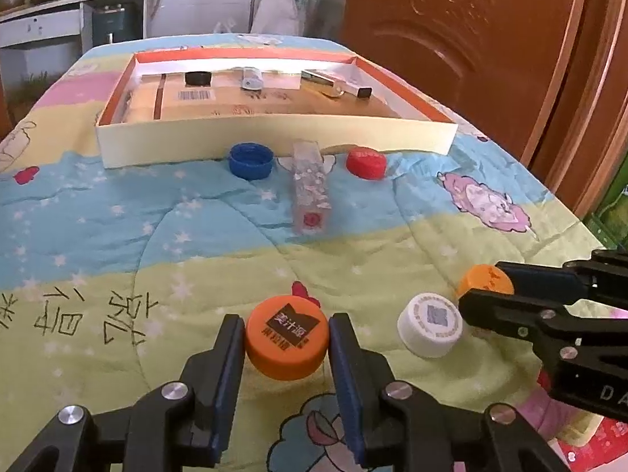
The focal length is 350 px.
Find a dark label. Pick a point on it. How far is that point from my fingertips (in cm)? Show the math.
Where the fingertips would meet: pixel (287, 324), depth ≈ 13.1 cm
Dark label: pixel (286, 340), depth ≈ 11.3 cm
Ahead = object depth − fingertip depth = 11.3 − 13.1 = -1.8 cm
Right of the fingertips ≈ 0.0 cm
Down from the fingertips ≈ 0.1 cm
Straight-line distance = √(ahead² + right² + down²) = √((-1.8)² + 0.0² + 0.1²) = 1.8 cm
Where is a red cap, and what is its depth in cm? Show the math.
Position in the image: (367, 162)
Edges: (345, 158), (386, 167)
Size in pixels = √((386 − 345)² + (167 − 158)²) = 42 px
Real size ≈ 3.1 cm
Distance from the camera = focal length × real size ÷ size in pixels = 350 × 3.1 ÷ 42 = 25.8 cm
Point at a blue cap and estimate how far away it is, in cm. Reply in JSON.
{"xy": [252, 161], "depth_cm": 23.9}
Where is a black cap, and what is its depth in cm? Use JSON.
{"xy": [198, 78], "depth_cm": 34.5}
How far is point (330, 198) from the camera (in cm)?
22.1
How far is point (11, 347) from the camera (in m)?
0.11
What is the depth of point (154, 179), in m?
0.22
